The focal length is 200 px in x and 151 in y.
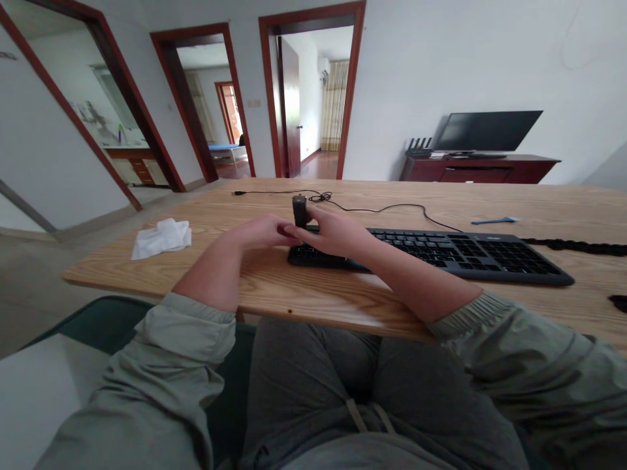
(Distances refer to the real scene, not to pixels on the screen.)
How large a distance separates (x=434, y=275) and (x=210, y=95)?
21.713ft

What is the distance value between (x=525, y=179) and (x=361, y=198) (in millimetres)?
2359

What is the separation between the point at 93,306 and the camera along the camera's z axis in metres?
0.628

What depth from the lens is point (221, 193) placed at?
703mm

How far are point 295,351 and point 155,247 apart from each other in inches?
16.14

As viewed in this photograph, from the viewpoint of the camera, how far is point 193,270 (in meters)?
0.254

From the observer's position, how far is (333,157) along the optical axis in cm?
559.6

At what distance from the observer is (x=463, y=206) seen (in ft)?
1.974

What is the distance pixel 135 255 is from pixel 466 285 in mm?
532

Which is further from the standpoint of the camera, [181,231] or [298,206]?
[181,231]

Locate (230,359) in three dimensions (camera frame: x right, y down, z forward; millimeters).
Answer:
(-210, 413, 497)

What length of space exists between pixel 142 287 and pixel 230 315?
0.181 m

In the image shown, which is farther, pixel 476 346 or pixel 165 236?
pixel 165 236

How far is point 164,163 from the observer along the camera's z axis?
2.302 m

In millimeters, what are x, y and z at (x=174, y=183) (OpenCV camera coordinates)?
(-1908, -937, 2564)

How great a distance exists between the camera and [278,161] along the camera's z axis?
260.3 centimetres

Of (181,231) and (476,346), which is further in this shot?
(181,231)

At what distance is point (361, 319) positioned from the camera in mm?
266

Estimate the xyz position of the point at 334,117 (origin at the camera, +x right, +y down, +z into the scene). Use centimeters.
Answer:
(53.8, -414.0, 536.6)

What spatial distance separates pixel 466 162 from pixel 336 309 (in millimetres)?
2544

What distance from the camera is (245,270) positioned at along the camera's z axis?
33.5 centimetres
